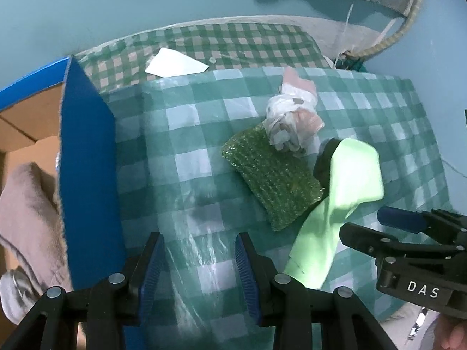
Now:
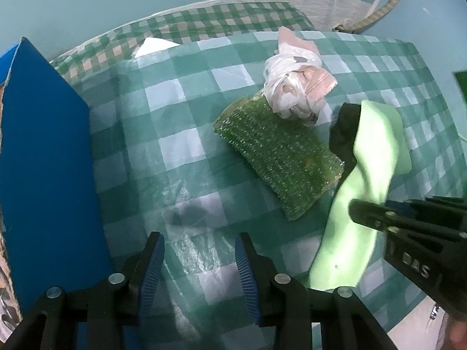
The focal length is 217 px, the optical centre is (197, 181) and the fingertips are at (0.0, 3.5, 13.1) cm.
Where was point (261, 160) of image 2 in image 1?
[256, 181]
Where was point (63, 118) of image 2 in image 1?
[98, 128]
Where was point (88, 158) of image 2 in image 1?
[112, 163]
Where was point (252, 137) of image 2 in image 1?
[251, 162]
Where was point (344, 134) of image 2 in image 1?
[324, 165]
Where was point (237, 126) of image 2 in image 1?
[240, 151]
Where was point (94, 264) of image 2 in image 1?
[114, 252]
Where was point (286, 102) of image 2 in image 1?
[281, 137]
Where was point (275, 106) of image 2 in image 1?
[271, 140]
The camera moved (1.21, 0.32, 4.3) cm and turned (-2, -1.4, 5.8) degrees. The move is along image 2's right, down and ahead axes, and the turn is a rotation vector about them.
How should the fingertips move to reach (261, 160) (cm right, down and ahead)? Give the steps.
In image 1: (256, 181)
Lens distortion: small
Without the rotation = (256, 181) rotated by (2, 1.4, -5.8) degrees = (261, 167)
Shift in y = 167 - 160 = 7 px, too small to triangulate
Depth ≈ 16.4 cm
Right of the camera ≈ 5.0 cm
Down from the camera ≈ -1.6 cm
Offset = (right, down, depth) - fingertips = (5.0, -1.6, 16.4) - (0.0, 3.5, 13.1) = (5.0, -5.1, 3.3) cm
Between the fingers? no
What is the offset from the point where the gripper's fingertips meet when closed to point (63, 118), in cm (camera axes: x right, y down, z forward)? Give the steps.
In image 1: (98, 128)
Lens distortion: too large to triangulate
Depth ≈ 14.1 cm
Right of the camera ≈ -10.5 cm
Down from the camera ≈ -4.9 cm
Offset = (right, down, depth) - fingertips = (-10.5, -4.9, 14.1) - (0.0, 3.5, 13.1) = (-10.5, -8.4, 1.0) cm
Between the fingers? no
